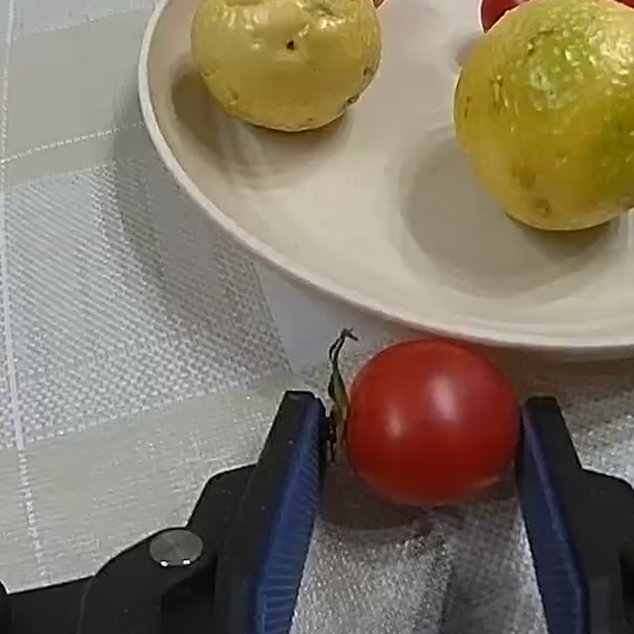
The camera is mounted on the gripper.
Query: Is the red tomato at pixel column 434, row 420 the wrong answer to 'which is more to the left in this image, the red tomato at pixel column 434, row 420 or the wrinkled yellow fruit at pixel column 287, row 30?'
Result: Yes
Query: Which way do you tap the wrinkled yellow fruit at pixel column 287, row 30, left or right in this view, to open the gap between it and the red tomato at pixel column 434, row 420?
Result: Left
